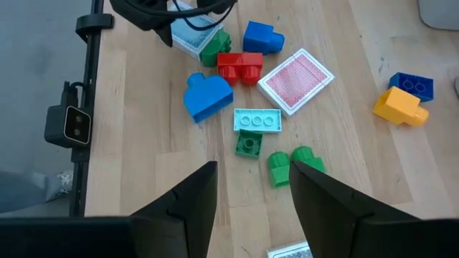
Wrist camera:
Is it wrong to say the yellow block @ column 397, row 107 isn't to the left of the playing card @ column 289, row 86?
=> no
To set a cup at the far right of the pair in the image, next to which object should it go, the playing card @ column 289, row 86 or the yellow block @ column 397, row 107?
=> the yellow block
